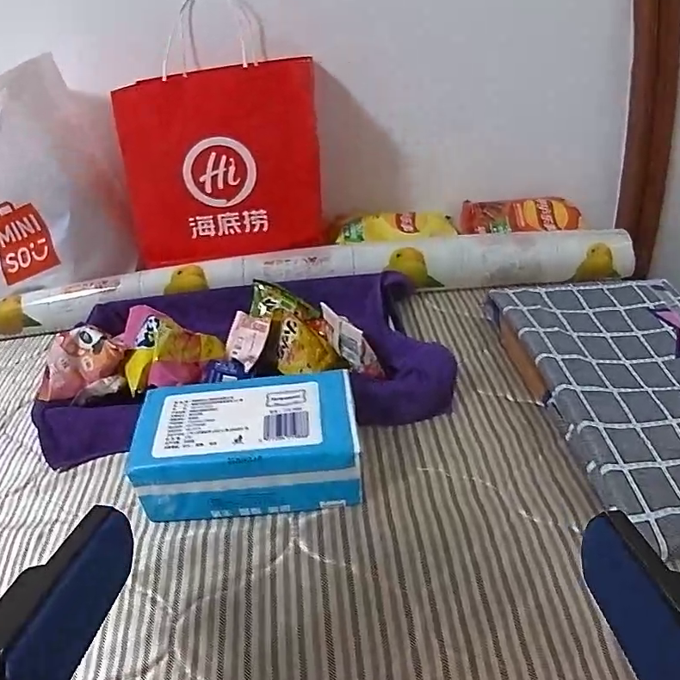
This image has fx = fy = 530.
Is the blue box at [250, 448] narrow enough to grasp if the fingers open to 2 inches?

No.

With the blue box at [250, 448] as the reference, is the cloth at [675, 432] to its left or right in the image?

Right.

